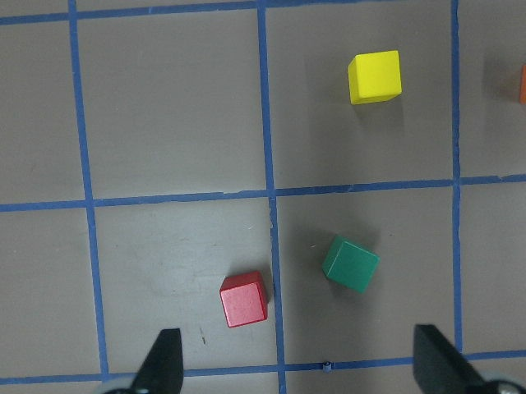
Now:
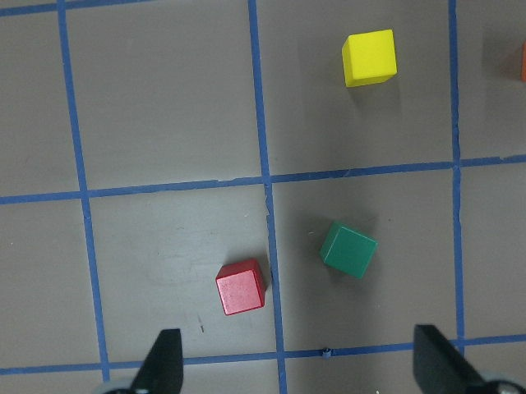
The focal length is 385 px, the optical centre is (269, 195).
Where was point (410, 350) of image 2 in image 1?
[410, 364]
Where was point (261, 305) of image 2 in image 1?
[264, 318]
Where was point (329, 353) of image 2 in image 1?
[329, 366]
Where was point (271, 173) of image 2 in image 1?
[276, 187]
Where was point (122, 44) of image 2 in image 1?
[133, 57]
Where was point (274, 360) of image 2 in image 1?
[275, 373]
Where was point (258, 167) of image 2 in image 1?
[263, 180]
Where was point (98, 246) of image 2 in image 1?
[101, 256]
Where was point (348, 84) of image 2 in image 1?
[353, 102]
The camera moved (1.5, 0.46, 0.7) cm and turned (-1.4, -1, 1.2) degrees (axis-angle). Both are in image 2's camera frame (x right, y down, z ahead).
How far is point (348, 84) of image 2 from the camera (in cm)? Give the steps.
In image 1: (353, 102)
Lens distortion: small
Without the rotation = (353, 102) rotated by (1.4, 1, -1.2) degrees = (359, 90)
Disparity in x = 359 - 348 = 11 px
Pixels from centre = 359 - 269 = 90 px
Depth = (focal length · move right - pixels from centre · move ahead) / disparity = (385 · 1.5 - 90 · 0.7) / 11 = (577.5 - 63) / 11 = 514.5 / 11 = 46.8 cm
